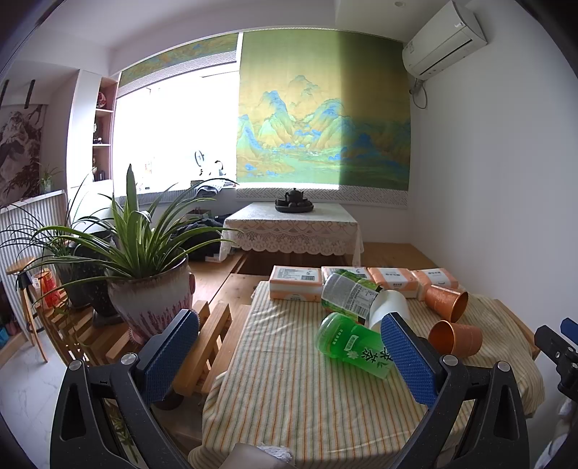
Determine whether pixel (264,218) is positioned at a distance of less than 0.5 m from the camera. Return a boolean.
False
What's the distance between the potted plant at pixel (148,285) and pixel (261,217)?
0.953 m
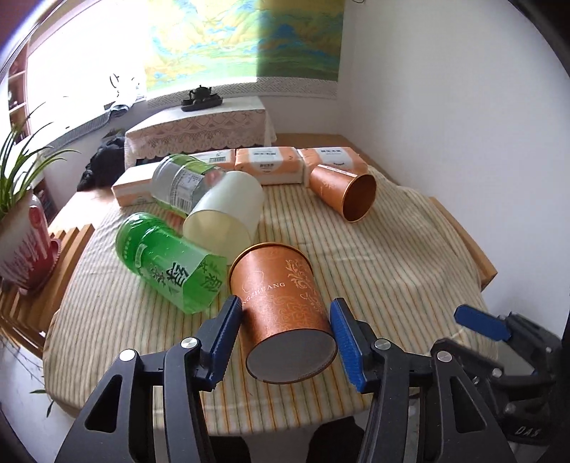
Determine whether the green bottle at pixel (171,264) is positioned at a distance of less than 0.4 m from the camera. Return a boolean.
True
What's the distance between the orange patterned cup at pixel (281,306) and the green bottle at pixel (171,264)?
0.106 m
